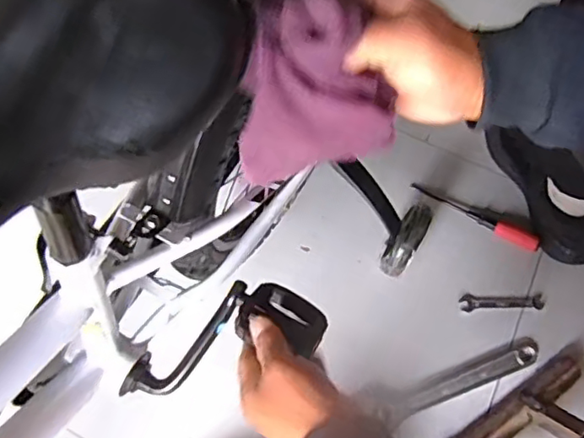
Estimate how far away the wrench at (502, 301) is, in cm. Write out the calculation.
Edge pixels: (458, 302), (544, 302)
Real span across the view: about 12.4 cm
Span in pixels = 544 - 458 = 86 px
Focal length: about 570 px
Distance from the camera = focal length * real span / span in pixels = 570 * 12.4 / 86 = 82.2 cm
